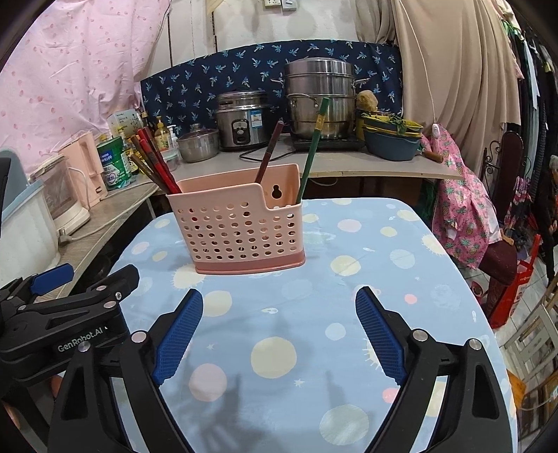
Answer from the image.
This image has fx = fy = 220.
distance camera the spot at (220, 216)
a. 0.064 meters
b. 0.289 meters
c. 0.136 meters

b. 0.289 meters

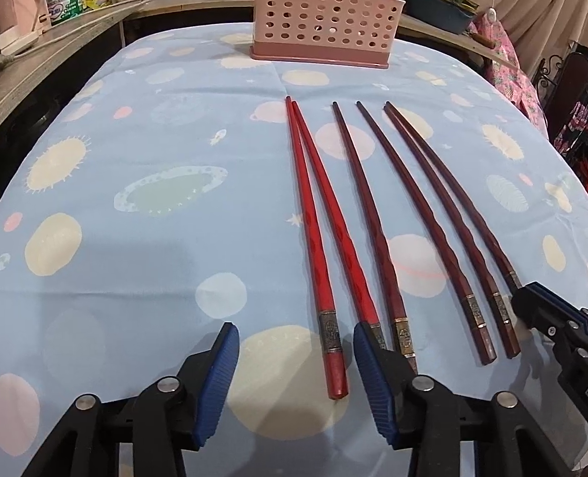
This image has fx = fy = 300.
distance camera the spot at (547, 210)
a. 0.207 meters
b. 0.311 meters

a. 0.207 meters

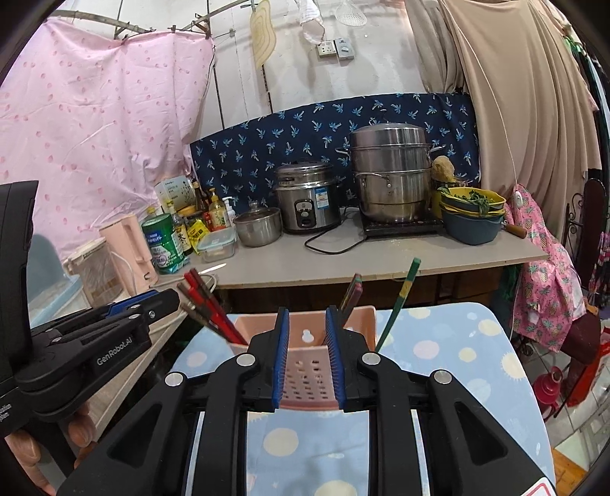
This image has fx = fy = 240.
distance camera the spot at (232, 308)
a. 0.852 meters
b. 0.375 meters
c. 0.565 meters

a. 0.852 meters

